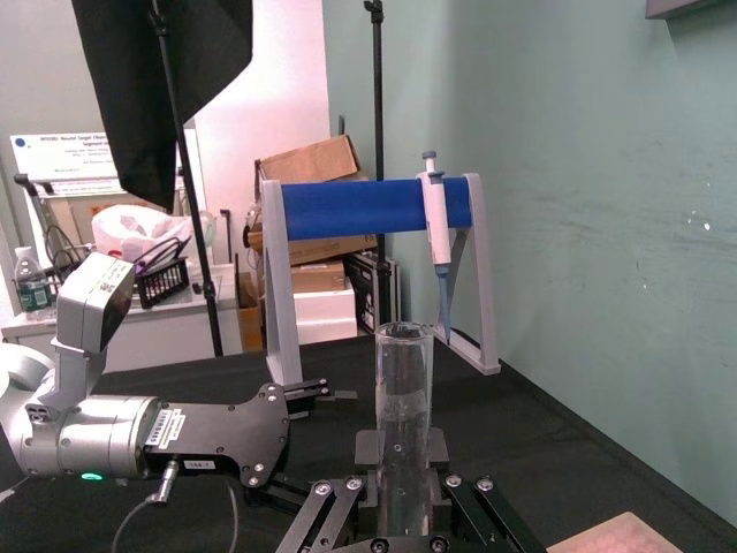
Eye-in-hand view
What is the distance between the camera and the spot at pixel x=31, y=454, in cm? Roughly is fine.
I'd estimate 30 centimetres.
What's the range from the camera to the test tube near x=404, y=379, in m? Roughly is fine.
Its depth is about 0.14 metres.
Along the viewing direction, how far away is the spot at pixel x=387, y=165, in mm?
It's roughly 1787 millimetres from the lens.
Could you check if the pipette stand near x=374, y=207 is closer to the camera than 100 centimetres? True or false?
true
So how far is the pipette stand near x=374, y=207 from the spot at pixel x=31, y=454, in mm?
It comes to 422 millimetres.
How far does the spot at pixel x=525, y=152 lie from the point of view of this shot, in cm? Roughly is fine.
Its depth is about 99 centimetres.
